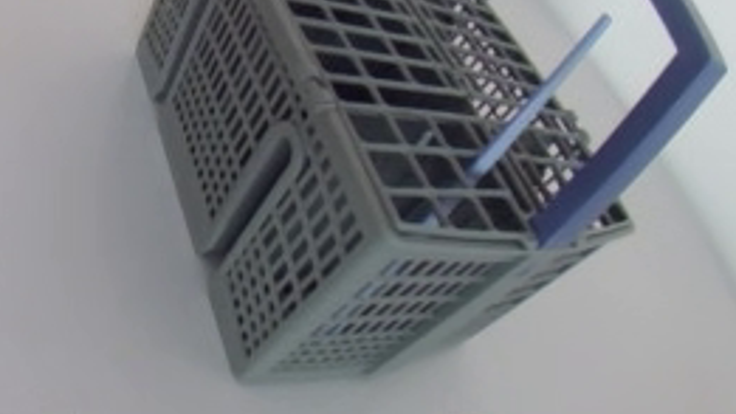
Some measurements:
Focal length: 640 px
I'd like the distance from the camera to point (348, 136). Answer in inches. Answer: Depth: 7.5 in.
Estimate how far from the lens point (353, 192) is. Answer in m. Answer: The depth is 0.187 m.
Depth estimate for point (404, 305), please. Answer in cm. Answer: About 22.2 cm.
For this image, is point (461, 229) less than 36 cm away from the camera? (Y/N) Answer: Y.
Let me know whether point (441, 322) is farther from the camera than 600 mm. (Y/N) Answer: N.
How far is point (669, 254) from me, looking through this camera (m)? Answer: Around 0.567 m.
